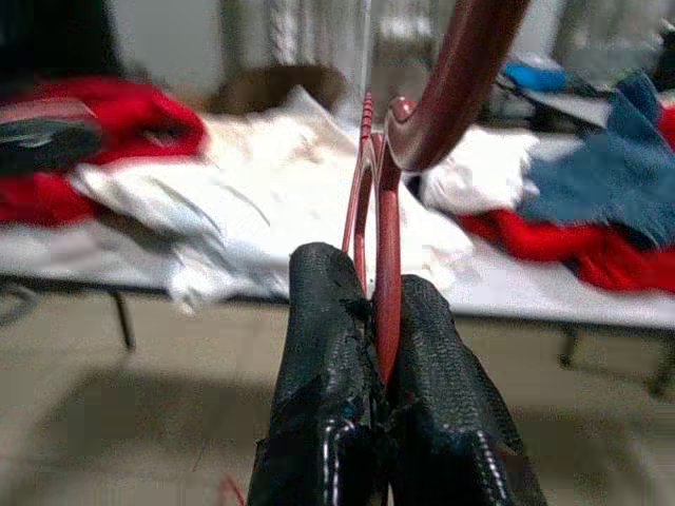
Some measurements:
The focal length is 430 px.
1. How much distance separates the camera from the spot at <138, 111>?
In camera coordinates, the spot at <138, 111> has a depth of 533 millimetres.
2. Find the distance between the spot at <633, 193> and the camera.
Looking through the camera, the spot at <633, 193> is about 423 millimetres away.
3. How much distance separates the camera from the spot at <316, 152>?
The spot at <316, 152> sits 634 millimetres from the camera.
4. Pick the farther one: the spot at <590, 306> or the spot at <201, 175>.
Between the spot at <590, 306> and the spot at <201, 175>, the greater distance from the camera belongs to the spot at <201, 175>.
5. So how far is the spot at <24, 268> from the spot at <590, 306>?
In the real scene, the spot at <24, 268> and the spot at <590, 306> are separated by 515 millimetres, point to point.
